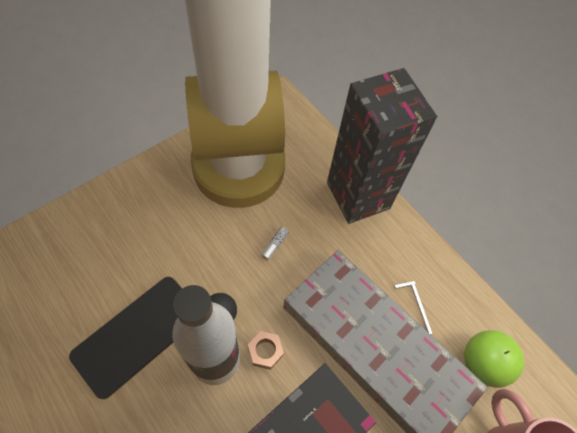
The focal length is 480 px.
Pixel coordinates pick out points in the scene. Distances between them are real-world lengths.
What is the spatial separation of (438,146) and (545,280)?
1.954 feet

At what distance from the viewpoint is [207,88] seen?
518mm

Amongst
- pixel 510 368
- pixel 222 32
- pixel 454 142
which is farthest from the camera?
pixel 454 142

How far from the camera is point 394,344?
57.4 centimetres

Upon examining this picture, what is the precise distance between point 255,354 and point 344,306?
123mm

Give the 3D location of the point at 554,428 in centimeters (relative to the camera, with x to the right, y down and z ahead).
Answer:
(27.8, 22.2, 50.4)

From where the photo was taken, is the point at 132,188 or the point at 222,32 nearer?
the point at 222,32

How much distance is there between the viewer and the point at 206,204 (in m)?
0.688

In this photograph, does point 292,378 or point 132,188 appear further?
point 132,188

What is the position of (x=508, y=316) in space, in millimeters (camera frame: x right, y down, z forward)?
(290, 131, 636)

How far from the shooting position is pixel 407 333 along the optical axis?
58.1 centimetres

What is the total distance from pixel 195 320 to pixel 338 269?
0.896 ft

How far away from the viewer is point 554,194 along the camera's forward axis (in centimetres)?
174.6

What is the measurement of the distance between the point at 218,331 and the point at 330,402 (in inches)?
4.64

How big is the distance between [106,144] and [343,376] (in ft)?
4.700

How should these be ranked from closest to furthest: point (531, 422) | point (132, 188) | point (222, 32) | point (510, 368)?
point (222, 32), point (531, 422), point (510, 368), point (132, 188)

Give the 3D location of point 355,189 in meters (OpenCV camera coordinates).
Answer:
(0.086, -0.034, 0.616)

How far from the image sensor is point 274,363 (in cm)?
57.8

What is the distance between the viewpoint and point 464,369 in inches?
22.25

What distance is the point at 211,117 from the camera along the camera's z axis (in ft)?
1.820

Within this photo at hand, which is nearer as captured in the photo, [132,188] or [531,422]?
[531,422]

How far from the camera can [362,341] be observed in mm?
574

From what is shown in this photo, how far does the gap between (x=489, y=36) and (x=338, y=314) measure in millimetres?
1948
